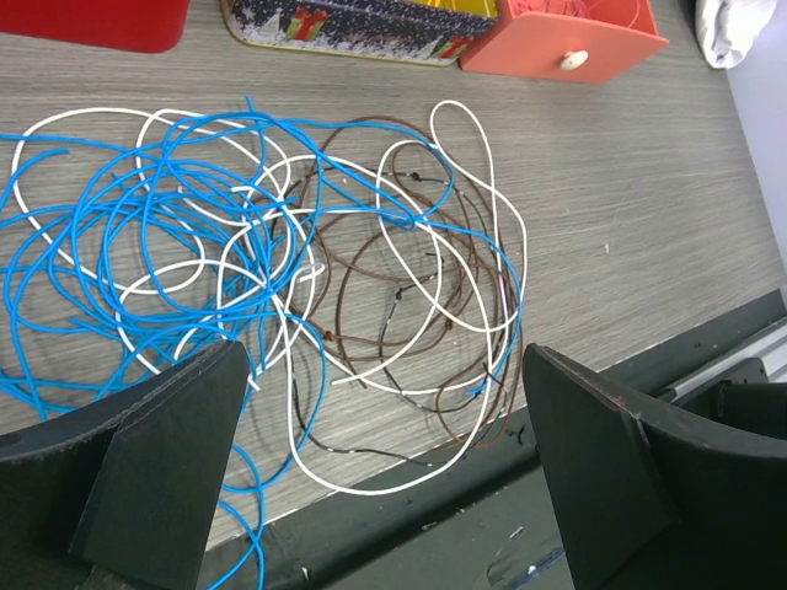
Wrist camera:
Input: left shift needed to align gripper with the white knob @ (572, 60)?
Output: no
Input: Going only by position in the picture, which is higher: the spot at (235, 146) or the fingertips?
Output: In the picture, the spot at (235, 146) appears higher than the fingertips.
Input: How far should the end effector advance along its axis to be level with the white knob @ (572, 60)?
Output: About 30 centimeters, forward only.
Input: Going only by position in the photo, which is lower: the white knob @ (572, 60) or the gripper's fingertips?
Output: The gripper's fingertips are lower in the photo.
